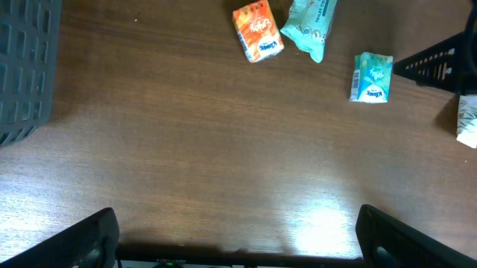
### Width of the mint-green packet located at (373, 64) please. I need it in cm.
About 5.7 cm.

